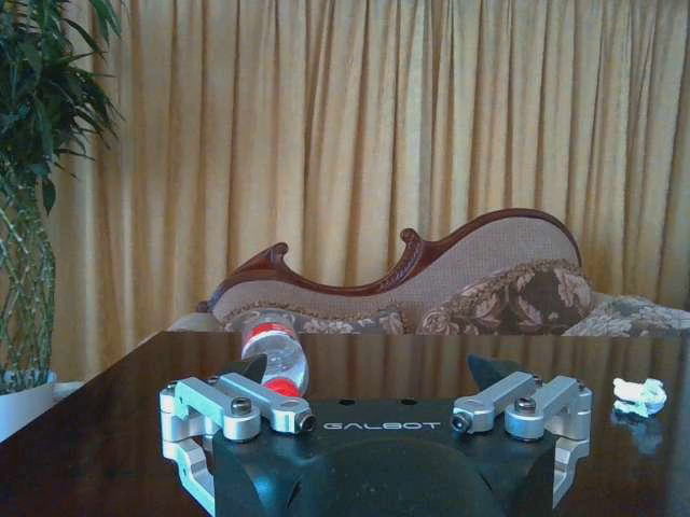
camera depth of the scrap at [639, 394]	0.40 m
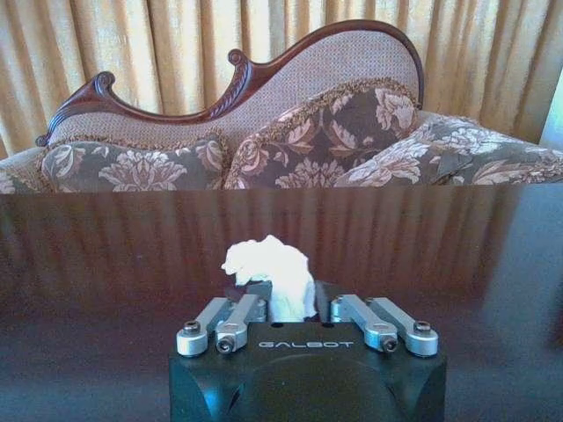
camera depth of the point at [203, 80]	1.94 m
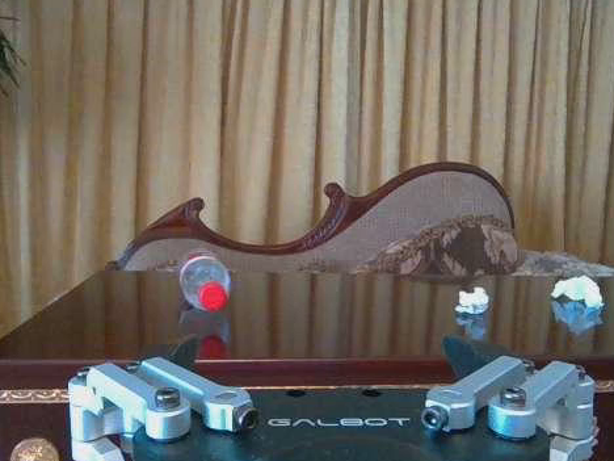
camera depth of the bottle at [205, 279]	0.64 m
